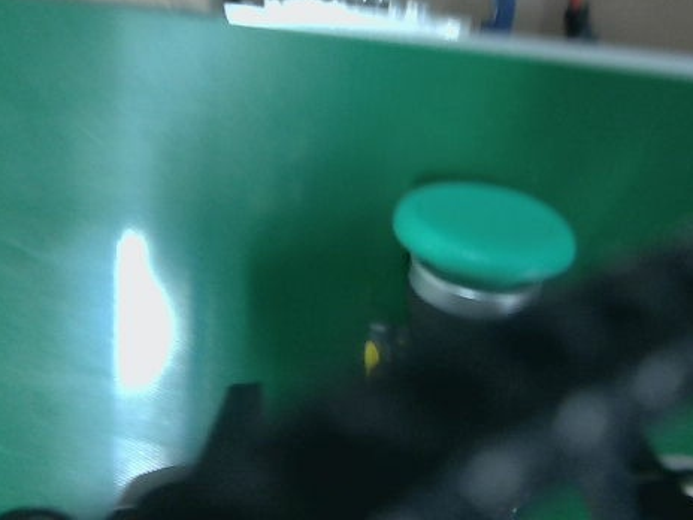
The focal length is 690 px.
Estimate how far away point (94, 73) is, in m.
0.16
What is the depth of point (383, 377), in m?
0.13
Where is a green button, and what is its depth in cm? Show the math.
Location: (487, 235)
Endpoints: (397, 206), (571, 264)
Size in pixels = sqrt((571 - 397)^2 + (264 - 206)^2) = 183 px
Physical size: about 4.2 cm
Distance = focal length * physical size / size in pixels = 690 * 4.2 / 183 = 15.8 cm
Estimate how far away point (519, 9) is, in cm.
22.3
